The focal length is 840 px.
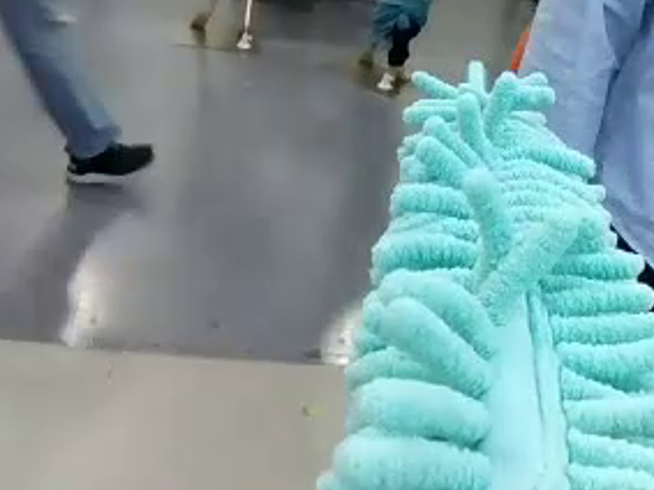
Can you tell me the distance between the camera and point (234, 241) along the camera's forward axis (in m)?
2.321

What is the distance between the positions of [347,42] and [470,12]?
1.097 meters

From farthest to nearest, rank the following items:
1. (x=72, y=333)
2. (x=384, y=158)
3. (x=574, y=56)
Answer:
1. (x=384, y=158)
2. (x=72, y=333)
3. (x=574, y=56)

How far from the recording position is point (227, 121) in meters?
2.920

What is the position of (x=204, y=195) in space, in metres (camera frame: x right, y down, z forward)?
(-0.371, -0.147, 2.507)

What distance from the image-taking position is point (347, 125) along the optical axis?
9.949 ft

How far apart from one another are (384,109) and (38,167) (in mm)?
1359

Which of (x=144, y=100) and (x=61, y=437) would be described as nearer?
(x=61, y=437)

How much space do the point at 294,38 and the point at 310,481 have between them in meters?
2.491

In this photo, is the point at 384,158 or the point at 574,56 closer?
the point at 574,56

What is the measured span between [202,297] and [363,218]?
640mm

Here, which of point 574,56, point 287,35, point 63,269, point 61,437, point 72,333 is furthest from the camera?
point 287,35

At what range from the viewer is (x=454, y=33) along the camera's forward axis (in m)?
4.123

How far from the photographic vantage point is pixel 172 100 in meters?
3.004

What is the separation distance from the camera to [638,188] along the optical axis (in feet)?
2.272

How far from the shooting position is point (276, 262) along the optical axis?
2266 mm

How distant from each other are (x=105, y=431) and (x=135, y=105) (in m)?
1.549

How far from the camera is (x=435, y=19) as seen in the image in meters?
4.271

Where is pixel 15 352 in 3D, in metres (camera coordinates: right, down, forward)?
(-0.716, 0.242, 1.818)

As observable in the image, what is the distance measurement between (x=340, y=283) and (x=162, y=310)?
0.491m

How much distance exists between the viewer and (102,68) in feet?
10.367

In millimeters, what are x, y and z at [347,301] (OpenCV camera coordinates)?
(52, 147, 2168)
